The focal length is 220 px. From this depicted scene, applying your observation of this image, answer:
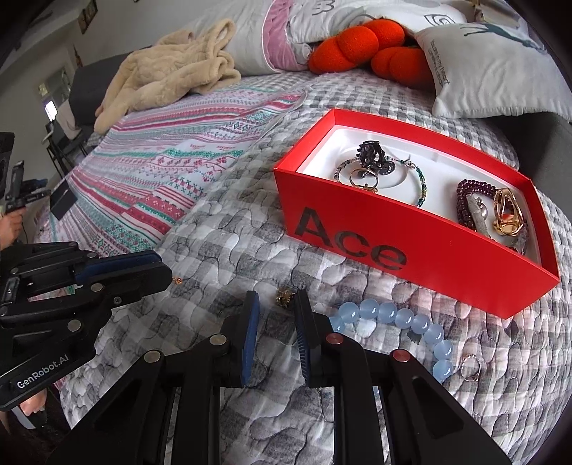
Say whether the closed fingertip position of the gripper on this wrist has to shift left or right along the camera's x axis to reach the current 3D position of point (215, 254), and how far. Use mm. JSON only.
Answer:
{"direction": "left", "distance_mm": 48}

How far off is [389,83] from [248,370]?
0.640 metres

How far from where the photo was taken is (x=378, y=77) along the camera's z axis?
44.9 centimetres

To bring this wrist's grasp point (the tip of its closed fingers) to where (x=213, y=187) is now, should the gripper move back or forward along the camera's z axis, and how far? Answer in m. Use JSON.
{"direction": "forward", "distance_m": 0.088}

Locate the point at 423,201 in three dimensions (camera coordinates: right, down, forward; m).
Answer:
(0.086, -0.024, 0.109)

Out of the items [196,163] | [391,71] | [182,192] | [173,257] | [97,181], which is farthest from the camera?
[97,181]

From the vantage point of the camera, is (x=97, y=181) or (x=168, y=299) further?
(x=97, y=181)

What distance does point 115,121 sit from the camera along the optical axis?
77.5 centimetres

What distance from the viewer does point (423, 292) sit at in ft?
0.371

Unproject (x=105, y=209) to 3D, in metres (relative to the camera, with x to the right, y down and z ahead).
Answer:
(-0.344, -0.064, 0.331)

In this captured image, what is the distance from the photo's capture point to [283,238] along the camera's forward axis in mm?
153

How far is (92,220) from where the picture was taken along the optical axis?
0.322m

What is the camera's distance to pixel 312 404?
88 millimetres

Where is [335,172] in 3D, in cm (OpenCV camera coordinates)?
(3.6, -4.4, 13.3)

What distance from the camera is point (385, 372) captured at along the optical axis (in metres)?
0.060

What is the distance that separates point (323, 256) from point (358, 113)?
0.113 metres

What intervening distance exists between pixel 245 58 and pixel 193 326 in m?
0.841

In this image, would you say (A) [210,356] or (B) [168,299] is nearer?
(A) [210,356]

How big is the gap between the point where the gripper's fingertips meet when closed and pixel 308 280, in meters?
0.021

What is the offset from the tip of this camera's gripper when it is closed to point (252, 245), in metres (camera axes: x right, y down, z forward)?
(-0.020, -0.034, 0.024)

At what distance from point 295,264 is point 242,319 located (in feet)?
0.189

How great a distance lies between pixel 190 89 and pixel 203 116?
0.224 metres

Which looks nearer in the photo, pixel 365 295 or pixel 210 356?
pixel 210 356

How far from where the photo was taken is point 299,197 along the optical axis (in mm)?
117

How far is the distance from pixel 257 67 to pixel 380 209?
0.804m

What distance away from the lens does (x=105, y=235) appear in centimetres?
25.9

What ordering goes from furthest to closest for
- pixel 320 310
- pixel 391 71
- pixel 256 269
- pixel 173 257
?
pixel 391 71 → pixel 173 257 → pixel 256 269 → pixel 320 310
